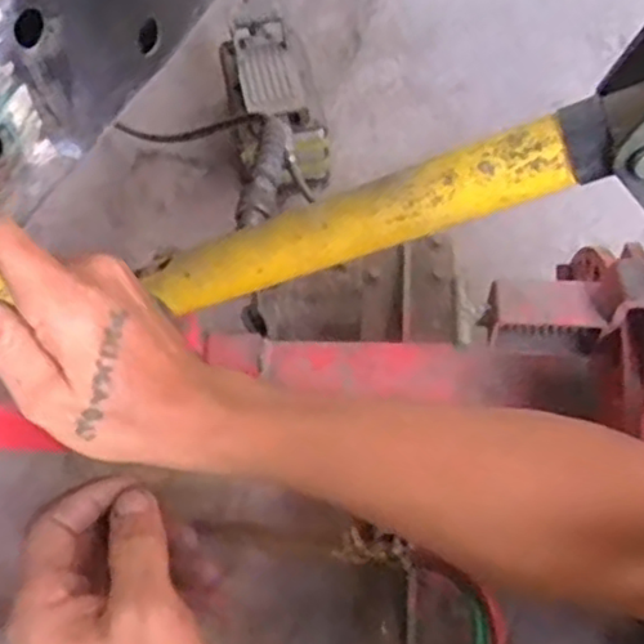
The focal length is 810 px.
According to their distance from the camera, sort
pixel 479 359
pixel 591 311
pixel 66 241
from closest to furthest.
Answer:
1. pixel 591 311
2. pixel 479 359
3. pixel 66 241

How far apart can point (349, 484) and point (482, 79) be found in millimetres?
1165

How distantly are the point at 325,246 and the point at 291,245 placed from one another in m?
0.028

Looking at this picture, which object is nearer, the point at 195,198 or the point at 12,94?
the point at 12,94

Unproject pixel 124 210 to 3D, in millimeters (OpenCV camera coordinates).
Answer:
(-291, -164, 1196)

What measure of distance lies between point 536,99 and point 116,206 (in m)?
0.748

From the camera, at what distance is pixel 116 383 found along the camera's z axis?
0.333 meters

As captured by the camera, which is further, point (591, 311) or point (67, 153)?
point (591, 311)

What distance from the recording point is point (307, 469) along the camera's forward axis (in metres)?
0.371

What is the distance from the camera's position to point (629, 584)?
0.358 m

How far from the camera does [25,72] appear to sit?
0.386 m

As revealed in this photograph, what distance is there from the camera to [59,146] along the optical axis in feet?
1.393

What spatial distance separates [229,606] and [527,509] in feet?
1.927

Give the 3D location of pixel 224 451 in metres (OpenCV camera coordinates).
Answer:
(-0.044, 0.058, 0.362)

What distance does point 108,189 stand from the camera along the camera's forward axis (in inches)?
47.23

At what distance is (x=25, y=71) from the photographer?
1.267 ft

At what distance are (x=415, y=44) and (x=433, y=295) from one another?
65.5 centimetres

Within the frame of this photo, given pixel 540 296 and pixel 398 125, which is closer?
pixel 540 296

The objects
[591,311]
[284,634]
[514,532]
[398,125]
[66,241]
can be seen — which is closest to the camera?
[514,532]

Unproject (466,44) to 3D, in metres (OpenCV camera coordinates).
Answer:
(0.259, -0.495, 1.442)

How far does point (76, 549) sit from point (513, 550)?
194mm

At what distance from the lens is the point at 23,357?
326mm

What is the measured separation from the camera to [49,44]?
39.3 cm
